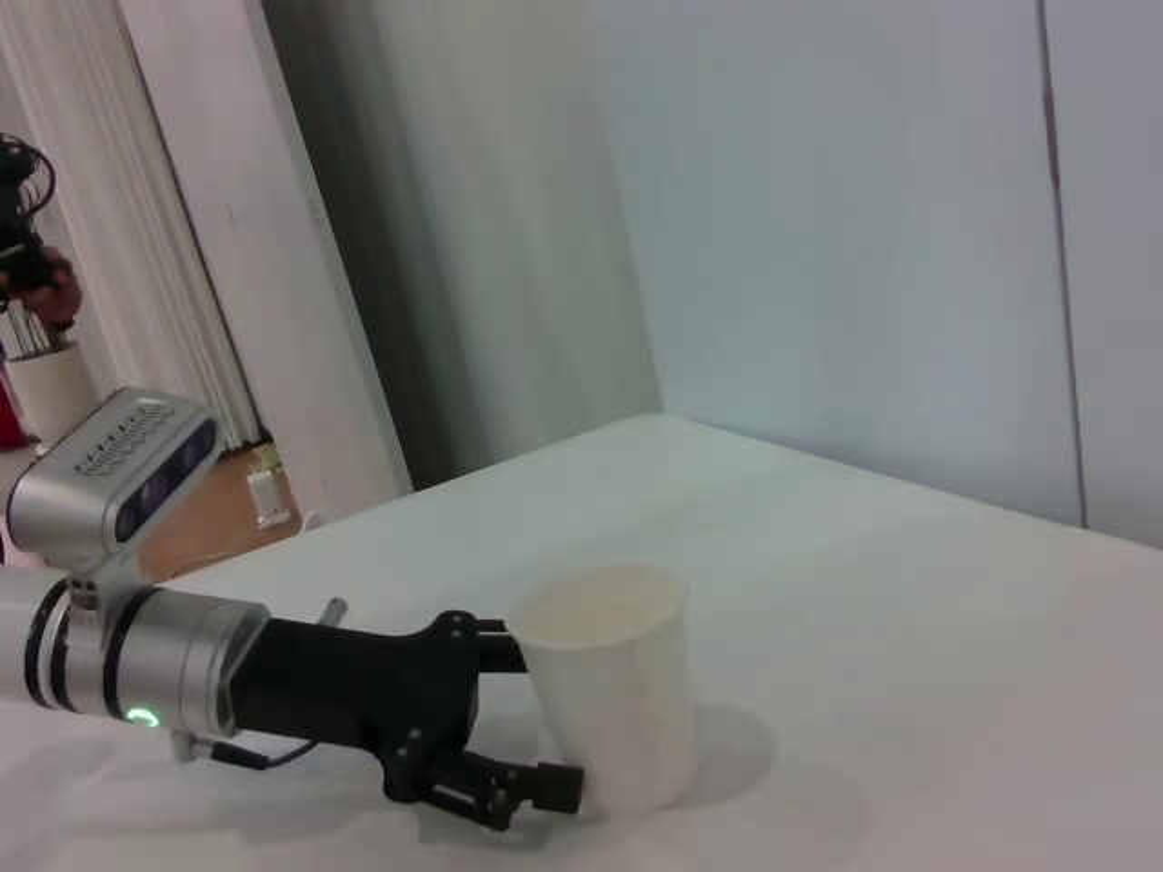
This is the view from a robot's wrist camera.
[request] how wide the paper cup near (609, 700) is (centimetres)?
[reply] I'd put it at 5.9 centimetres.
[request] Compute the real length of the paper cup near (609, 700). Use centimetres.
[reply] Around 9.7 centimetres long.
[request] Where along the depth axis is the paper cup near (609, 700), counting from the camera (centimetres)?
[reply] Roughly 40.7 centimetres from the viewpoint.
